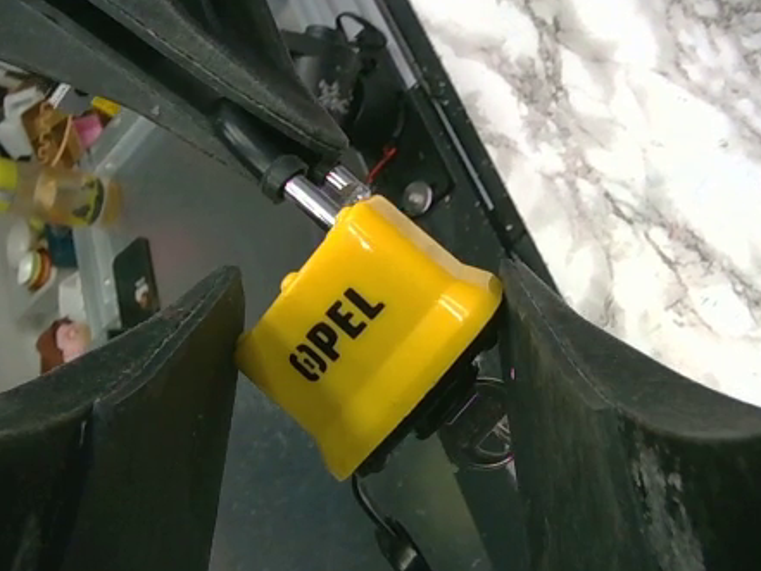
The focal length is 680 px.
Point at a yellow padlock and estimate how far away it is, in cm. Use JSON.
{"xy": [371, 347], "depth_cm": 12.5}
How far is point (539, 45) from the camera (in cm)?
54.4
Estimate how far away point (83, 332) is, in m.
1.896
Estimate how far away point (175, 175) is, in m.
0.835
